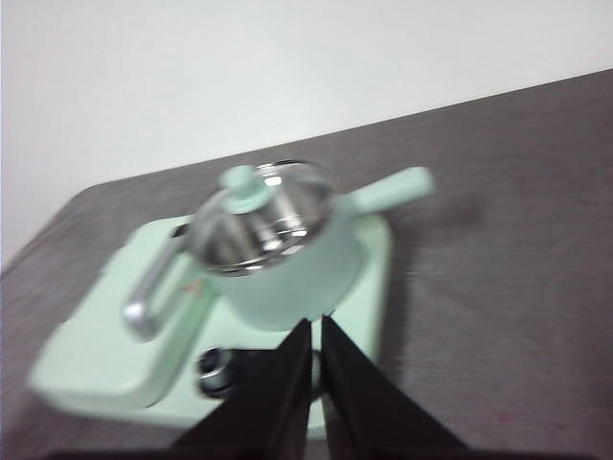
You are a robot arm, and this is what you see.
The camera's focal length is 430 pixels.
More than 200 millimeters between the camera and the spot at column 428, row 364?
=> yes
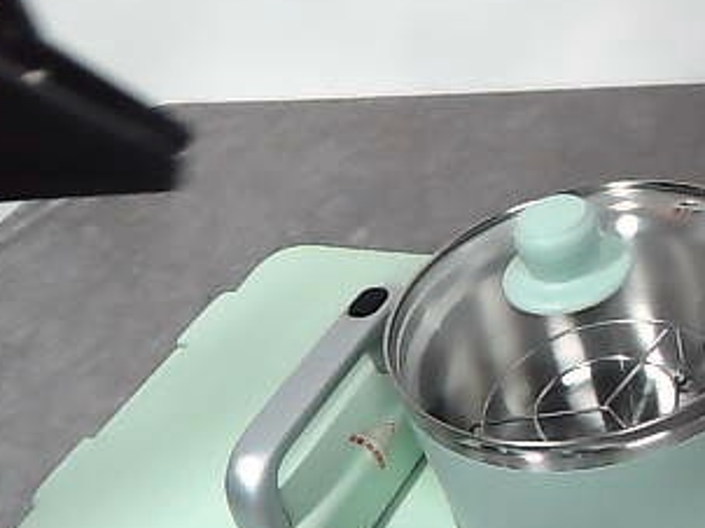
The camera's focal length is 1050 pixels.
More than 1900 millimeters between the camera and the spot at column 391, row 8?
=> no
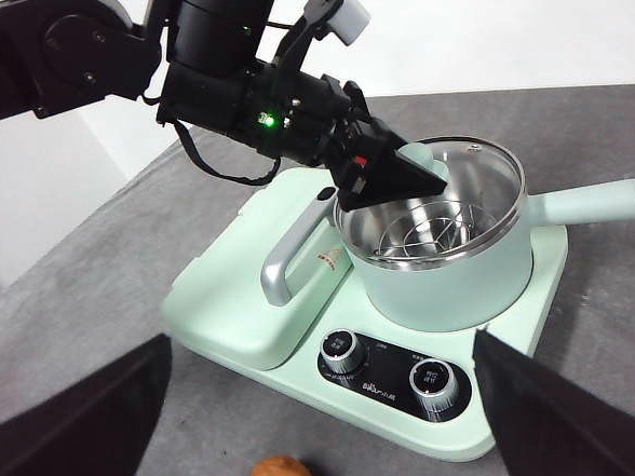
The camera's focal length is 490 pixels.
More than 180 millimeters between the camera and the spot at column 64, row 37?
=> yes
